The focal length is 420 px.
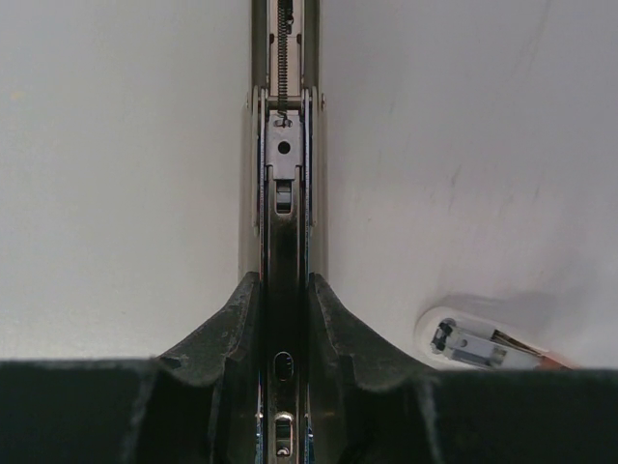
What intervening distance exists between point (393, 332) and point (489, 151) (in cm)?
10.1

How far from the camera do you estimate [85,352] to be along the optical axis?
18.0 centimetres

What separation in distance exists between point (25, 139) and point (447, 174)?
7.24 inches

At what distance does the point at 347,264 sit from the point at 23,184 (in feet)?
0.469

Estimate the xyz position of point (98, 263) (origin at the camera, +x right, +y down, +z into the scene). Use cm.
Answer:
(-9.1, 1.3, 17.3)

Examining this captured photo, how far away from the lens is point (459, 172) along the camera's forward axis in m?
0.204

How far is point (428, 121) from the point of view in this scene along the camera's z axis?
19.5cm

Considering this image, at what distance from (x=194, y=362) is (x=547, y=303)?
222 millimetres

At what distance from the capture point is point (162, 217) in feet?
0.577

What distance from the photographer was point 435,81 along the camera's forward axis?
19.2 centimetres

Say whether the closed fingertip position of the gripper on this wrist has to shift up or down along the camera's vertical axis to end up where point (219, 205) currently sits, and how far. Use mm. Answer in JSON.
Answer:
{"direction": "up", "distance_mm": 29}

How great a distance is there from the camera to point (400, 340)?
21.7 centimetres

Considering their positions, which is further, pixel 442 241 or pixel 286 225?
pixel 442 241

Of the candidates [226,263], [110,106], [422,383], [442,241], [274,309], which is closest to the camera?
[422,383]

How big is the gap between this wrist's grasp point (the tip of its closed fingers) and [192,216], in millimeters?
57

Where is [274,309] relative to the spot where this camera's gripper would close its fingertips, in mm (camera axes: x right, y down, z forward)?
(-2, 6, -23)

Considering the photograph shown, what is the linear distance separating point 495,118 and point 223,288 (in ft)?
0.500

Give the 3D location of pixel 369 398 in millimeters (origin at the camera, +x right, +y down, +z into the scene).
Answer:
(6, 18, 44)

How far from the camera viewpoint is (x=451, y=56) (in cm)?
19.1

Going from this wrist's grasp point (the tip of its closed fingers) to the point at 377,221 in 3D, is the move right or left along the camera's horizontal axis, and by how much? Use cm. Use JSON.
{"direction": "right", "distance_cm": 4.1}

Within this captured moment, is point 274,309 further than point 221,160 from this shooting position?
No

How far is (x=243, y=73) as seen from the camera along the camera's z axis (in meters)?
0.171

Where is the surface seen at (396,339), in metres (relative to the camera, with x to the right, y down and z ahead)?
(0.045, 0.056, 0.216)

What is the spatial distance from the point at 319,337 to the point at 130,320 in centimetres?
12.5

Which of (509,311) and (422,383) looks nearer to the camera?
(422,383)

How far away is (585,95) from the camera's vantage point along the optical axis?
21.1 cm

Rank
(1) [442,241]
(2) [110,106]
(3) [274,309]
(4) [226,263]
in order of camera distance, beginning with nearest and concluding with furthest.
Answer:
1. (3) [274,309]
2. (2) [110,106]
3. (4) [226,263]
4. (1) [442,241]
